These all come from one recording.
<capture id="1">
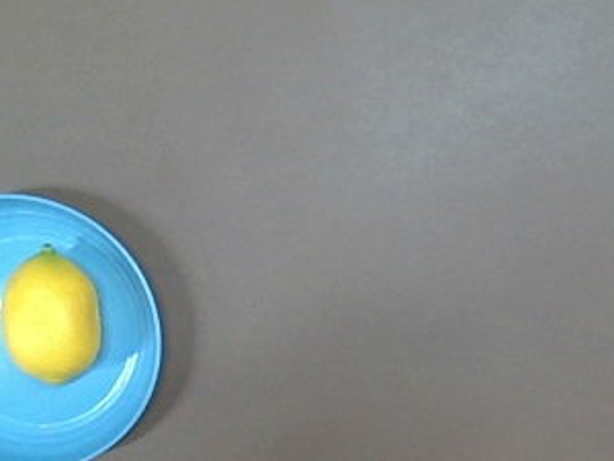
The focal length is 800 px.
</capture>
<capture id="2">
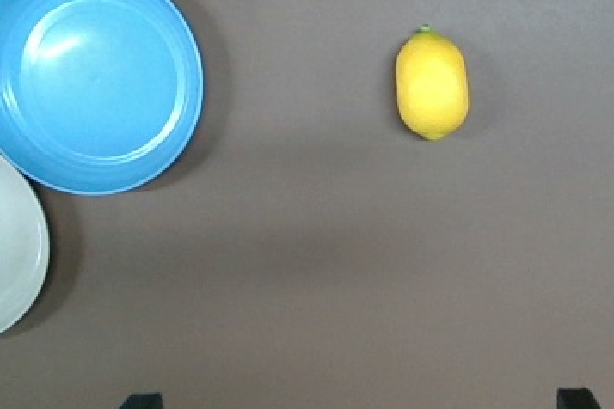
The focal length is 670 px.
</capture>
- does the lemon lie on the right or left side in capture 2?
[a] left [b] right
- [b]
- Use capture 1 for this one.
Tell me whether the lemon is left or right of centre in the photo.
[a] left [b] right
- [a]
